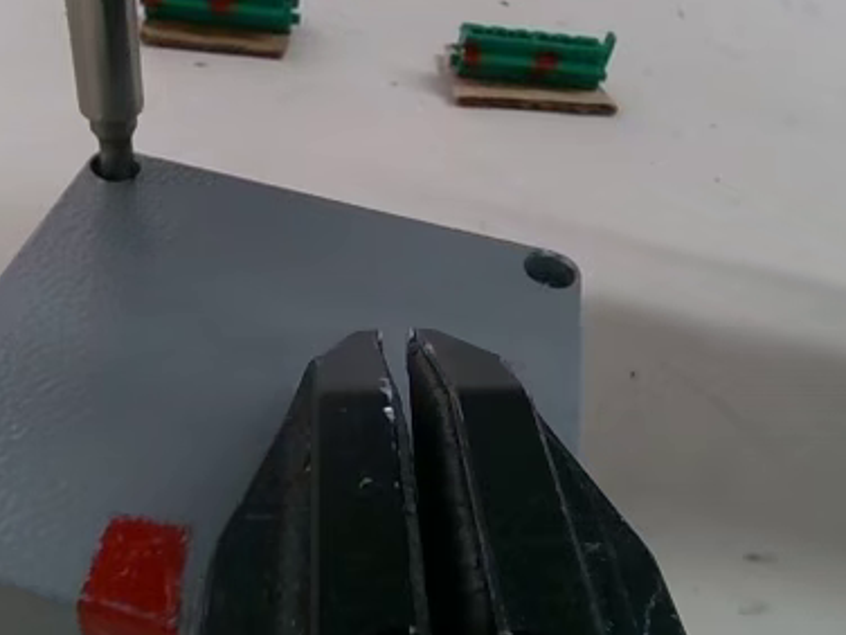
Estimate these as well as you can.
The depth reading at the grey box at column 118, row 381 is 0.11 m.
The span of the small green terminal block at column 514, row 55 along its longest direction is 0.05 m.
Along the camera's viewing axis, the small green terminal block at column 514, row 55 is 0.27 m out.
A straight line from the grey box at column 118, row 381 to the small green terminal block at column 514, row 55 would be 0.20 m long.
